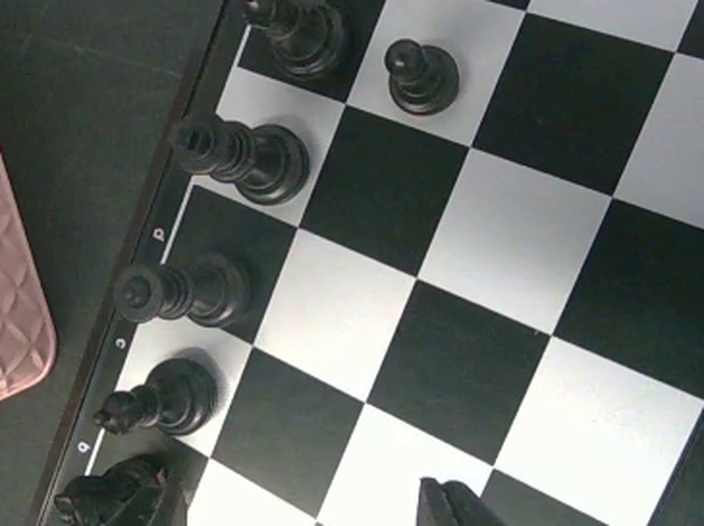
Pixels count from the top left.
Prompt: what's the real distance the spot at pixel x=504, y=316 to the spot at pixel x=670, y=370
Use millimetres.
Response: The distance is about 34 millimetres.

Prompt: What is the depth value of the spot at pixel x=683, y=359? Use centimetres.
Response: It's roughly 15.7 centimetres from the lens.

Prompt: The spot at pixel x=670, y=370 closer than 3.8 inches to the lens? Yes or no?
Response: No

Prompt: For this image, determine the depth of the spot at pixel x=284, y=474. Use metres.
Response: 0.183 metres.

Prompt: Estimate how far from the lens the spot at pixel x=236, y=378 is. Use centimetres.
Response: Looks like 18.8 centimetres.

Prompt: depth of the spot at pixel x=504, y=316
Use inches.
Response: Looks like 6.6 inches.

